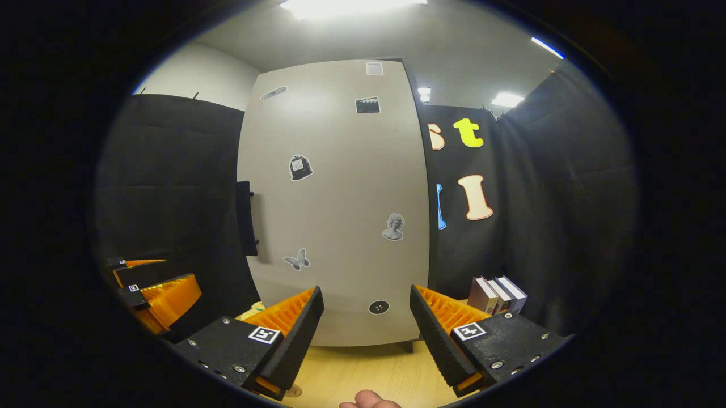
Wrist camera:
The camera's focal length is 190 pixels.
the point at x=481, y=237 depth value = 89.3cm.
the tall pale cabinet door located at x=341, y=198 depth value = 29.3cm.
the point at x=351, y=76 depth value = 28.4cm.
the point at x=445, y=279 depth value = 90.7cm.
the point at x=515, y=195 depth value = 77.6cm.
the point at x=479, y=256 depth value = 87.5cm.
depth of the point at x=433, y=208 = 31.1cm.
